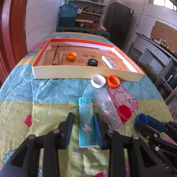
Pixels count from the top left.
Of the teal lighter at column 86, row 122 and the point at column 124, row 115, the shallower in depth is the teal lighter at column 86, row 122.
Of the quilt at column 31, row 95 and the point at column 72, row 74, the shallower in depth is the quilt at column 31, row 95.
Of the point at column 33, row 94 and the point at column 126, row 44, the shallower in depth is the point at column 33, row 94.
